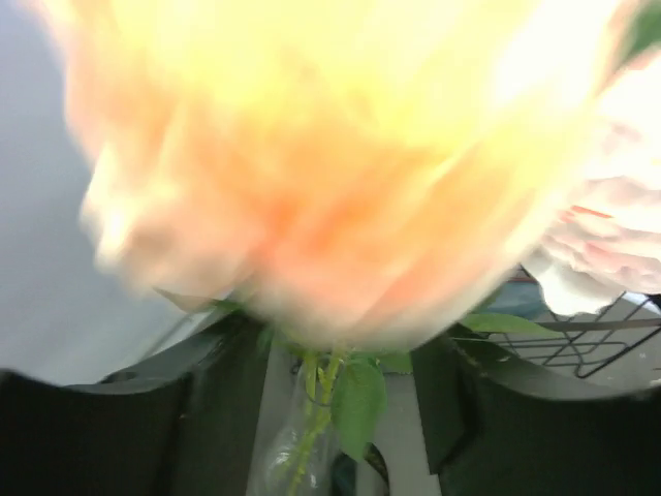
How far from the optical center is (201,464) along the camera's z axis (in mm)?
76

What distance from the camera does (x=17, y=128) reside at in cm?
26.3

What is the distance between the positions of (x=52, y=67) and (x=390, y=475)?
0.454 metres

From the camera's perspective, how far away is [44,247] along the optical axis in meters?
0.319

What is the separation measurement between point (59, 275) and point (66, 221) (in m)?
0.051

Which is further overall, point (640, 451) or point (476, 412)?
point (476, 412)

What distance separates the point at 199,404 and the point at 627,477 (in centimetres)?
6.5

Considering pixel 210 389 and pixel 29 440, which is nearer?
pixel 29 440

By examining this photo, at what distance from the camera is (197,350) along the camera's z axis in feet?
0.293

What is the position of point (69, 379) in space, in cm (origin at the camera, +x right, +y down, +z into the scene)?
(-26.8, 13.2, 40.2)

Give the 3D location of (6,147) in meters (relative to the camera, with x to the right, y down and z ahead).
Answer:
(-0.217, -0.067, 0.263)

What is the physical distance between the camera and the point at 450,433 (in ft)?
0.296

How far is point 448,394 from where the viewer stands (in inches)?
3.61

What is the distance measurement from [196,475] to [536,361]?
0.572 meters

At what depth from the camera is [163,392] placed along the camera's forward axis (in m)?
0.060

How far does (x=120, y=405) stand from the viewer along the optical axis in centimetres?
4.9

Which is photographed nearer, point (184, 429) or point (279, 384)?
point (184, 429)
